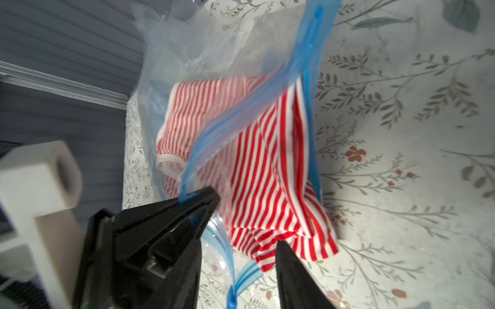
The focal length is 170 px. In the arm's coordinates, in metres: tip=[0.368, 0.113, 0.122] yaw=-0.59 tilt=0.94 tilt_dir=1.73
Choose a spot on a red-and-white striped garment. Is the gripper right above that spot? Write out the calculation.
Red-and-white striped garment: at (277, 210)
Where the gripper would land: (298, 227)
Error right in the picture: about -0.019 m
Error up in the picture: about 0.012 m
Picture right, in the arm's axes = (cos(yaw), sin(yaw)) = (cos(-0.59), sin(-0.59)) = (0.831, -0.556)
Picture up, in the arm's axes = (-sin(yaw), cos(yaw)) = (0.556, 0.831)
Move = error right * picture right + error up * picture up = -0.019 * (0.831, -0.556) + 0.012 * (0.556, 0.831) = (-0.009, 0.021) m
Goal = tip + move = (0.368, 0.113) + (-0.009, 0.021) = (0.359, 0.134) m
Distance to move = sqrt((-0.009)^2 + 0.021^2) = 0.023 m
Lined up (within 0.02 m)? 0.023 >= 0.02, so no
